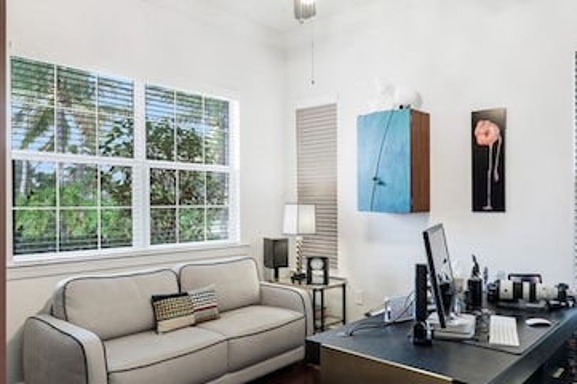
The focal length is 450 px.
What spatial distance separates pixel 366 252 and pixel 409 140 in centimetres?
116

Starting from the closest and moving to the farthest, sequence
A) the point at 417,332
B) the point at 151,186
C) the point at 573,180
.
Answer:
the point at 417,332, the point at 573,180, the point at 151,186

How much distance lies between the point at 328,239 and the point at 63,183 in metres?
2.28

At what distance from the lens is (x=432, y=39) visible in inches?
145

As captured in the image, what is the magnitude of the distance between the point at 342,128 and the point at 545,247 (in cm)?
212

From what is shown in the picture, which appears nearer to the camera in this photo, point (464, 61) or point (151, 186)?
point (464, 61)

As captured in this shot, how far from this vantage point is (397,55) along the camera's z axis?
155 inches

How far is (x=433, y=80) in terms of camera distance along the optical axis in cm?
365

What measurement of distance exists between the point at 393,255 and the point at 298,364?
1227 mm

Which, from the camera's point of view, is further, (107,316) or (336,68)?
(336,68)

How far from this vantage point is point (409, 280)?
377 cm

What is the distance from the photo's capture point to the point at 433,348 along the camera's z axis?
67.5 inches

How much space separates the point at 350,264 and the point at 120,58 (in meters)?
2.60

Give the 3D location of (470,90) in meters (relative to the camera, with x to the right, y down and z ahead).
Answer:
(1.43, -0.79, 3.39)

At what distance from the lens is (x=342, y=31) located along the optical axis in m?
4.36

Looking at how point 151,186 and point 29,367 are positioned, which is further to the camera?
point 151,186

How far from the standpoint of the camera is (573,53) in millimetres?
2835

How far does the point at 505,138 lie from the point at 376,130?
105 centimetres

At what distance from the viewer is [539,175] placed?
9.75 feet

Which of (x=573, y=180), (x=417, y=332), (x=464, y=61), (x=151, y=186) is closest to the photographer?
(x=417, y=332)

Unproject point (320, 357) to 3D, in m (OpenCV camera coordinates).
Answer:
(0.14, 0.68, 1.83)

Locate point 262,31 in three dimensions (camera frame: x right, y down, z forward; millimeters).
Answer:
(-217, -1612, 4750)

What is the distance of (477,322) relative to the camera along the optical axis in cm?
203
